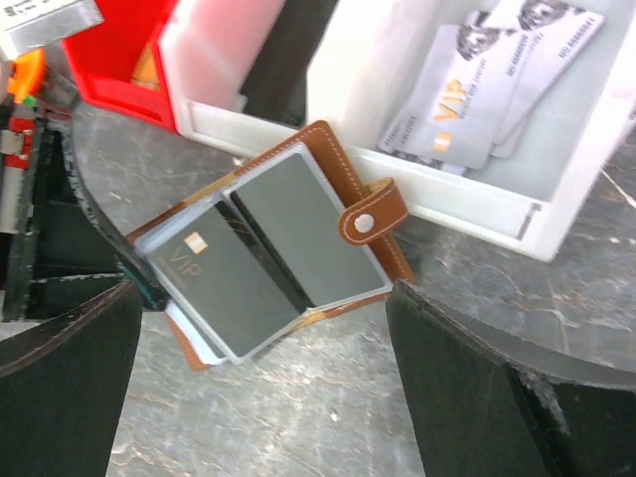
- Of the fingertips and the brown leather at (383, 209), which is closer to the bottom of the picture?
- The fingertips
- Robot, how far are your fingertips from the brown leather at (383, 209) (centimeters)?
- Approximately 8.8 centimeters
